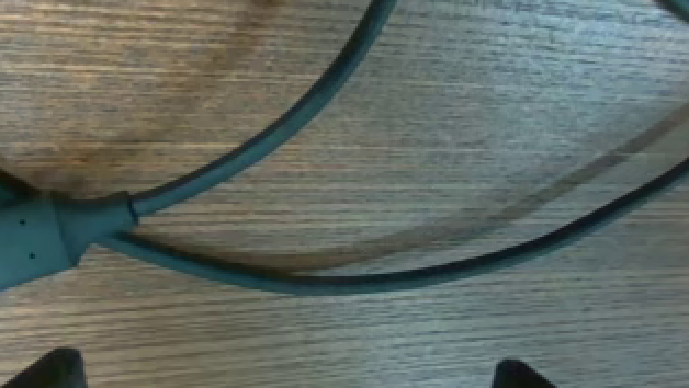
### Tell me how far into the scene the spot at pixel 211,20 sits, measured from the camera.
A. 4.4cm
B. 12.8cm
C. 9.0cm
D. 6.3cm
B.

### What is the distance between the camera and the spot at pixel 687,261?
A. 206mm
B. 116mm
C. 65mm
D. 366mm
A.

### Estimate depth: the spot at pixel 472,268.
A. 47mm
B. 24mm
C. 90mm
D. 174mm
D.

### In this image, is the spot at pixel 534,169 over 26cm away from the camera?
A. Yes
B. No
B.

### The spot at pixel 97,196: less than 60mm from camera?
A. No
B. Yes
A.

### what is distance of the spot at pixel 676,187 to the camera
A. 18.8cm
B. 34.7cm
A.

